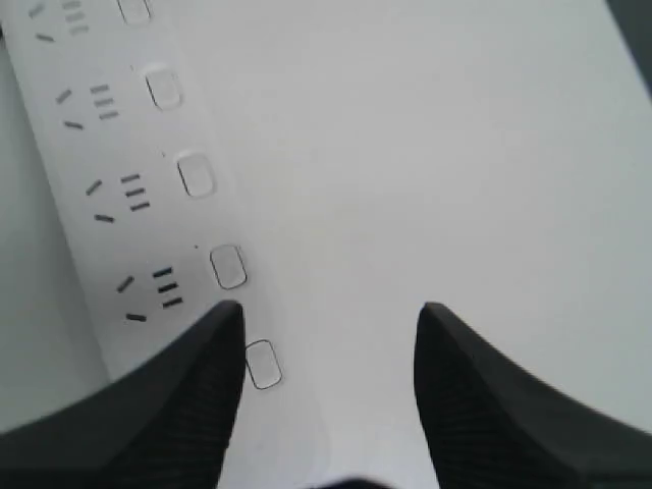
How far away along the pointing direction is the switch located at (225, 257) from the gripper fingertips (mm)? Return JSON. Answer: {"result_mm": 91}
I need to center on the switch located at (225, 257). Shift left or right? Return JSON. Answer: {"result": "left"}
